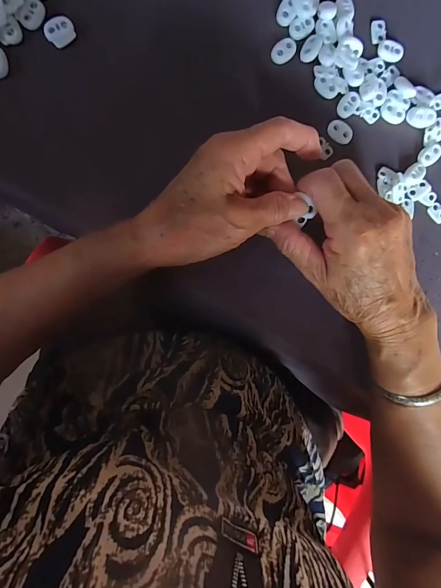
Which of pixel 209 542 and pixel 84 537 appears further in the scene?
pixel 209 542

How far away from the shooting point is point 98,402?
10.48 inches

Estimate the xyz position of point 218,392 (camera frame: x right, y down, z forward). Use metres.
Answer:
(-0.001, 0.083, 0.276)

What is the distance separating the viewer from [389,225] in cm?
20.9

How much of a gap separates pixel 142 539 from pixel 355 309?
19.1 cm

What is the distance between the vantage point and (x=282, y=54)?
0.894ft

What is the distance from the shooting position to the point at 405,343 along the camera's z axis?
0.240 meters

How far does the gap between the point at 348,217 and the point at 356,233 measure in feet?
0.037

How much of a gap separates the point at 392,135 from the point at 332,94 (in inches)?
2.56

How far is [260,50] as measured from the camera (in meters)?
0.273

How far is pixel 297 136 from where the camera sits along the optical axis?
215 millimetres

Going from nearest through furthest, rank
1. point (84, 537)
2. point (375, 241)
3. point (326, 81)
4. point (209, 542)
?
point (84, 537), point (209, 542), point (375, 241), point (326, 81)

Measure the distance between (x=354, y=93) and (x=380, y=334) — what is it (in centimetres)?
20.4

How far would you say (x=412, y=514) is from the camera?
0.266 m

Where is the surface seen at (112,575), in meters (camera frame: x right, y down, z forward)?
(-0.048, 0.125, 0.145)

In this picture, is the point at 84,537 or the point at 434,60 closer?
the point at 84,537

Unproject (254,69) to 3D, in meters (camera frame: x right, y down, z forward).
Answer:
(0.028, -0.188, 0.275)

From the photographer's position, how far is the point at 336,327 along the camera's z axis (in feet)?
0.958

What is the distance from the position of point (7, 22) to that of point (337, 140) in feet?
0.897

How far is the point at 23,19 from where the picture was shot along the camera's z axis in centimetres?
25.0

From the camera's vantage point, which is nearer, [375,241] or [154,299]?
[375,241]

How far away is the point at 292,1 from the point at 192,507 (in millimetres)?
377

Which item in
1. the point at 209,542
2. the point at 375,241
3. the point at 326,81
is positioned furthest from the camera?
the point at 326,81
